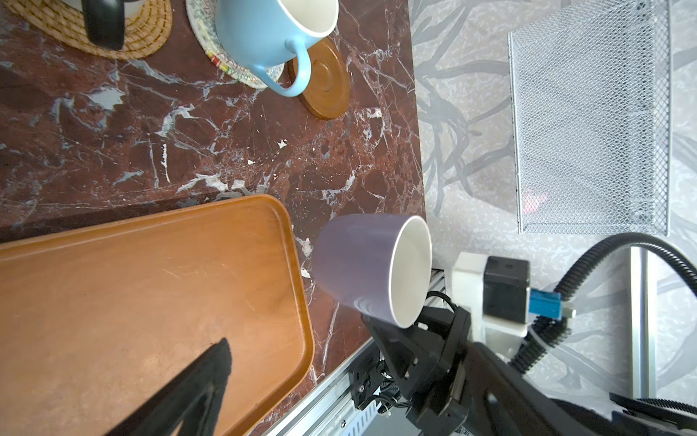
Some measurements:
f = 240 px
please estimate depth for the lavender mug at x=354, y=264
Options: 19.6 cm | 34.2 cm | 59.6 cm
19.6 cm
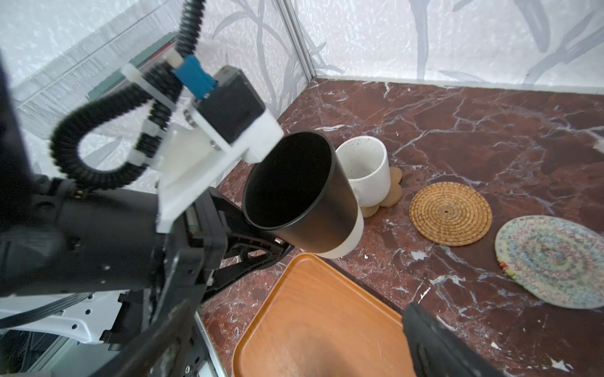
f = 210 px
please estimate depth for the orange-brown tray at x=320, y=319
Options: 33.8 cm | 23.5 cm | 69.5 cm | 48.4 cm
33.8 cm
